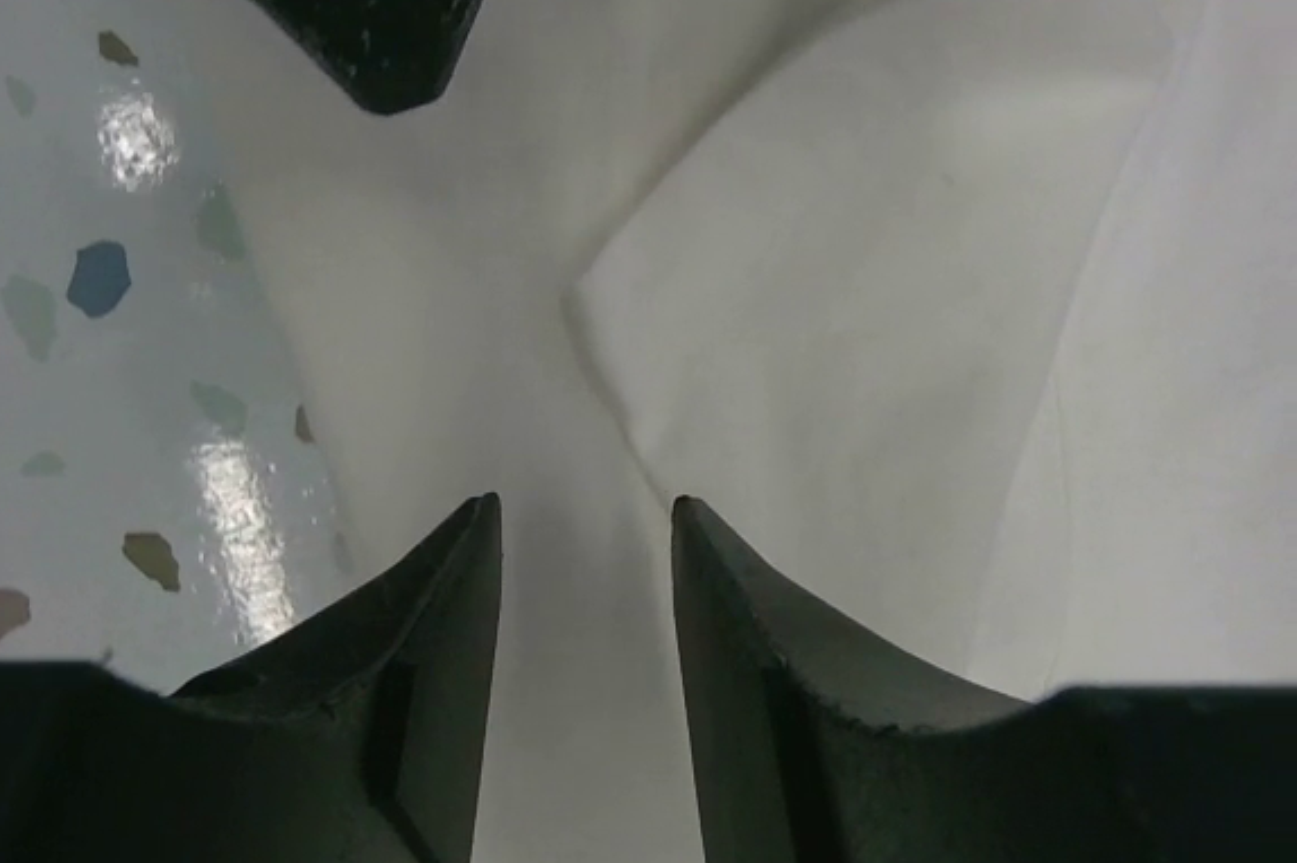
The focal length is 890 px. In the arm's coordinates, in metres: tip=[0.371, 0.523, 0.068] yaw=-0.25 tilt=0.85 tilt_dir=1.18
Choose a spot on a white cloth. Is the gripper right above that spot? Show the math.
White cloth: at (938, 265)
Where the gripper would land: (551, 487)
Gap right in the picture ≈ 0.089 m
Gap up in the picture ≈ 0.051 m
Picture right, in the arm's axes = (cos(yaw), sin(yaw)) = (cos(-0.25), sin(-0.25)) = (0.969, -0.247)
Picture up, in the arm's axes = (-sin(yaw), cos(yaw)) = (0.247, 0.969)
Move = gap right × picture right + gap up × picture up = 0.089 × (0.969, -0.247) + 0.051 × (0.247, 0.969) = (0.099, 0.027) m
Target = tip + move = (0.371, 0.523) + (0.099, 0.027) = (0.470, 0.550) m
Length of the move = √(0.099² + 0.027²) = 0.103 m
Lined up (within 0.02 m)? 0.103 ≥ 0.02, so no
